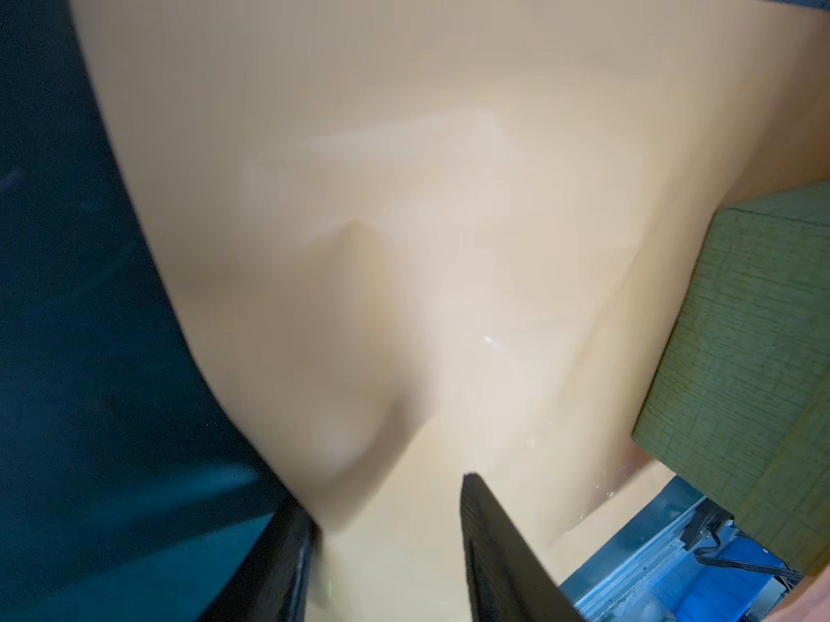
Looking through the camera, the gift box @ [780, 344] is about 5.1 inches away.
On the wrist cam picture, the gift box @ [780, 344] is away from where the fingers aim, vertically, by 0.7 inches up.
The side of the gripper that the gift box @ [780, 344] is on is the right.
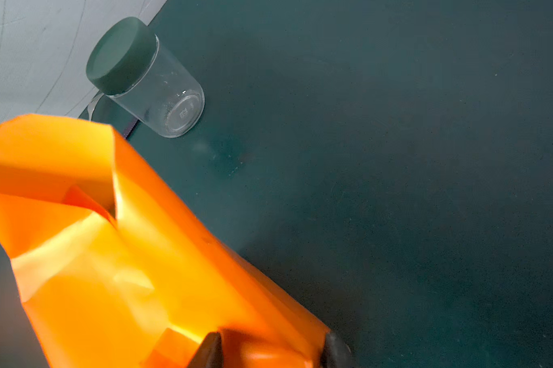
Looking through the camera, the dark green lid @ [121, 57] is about 10.9 inches away.
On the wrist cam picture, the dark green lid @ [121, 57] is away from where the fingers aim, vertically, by 3.3 inches up.
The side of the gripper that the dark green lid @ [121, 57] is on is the left.
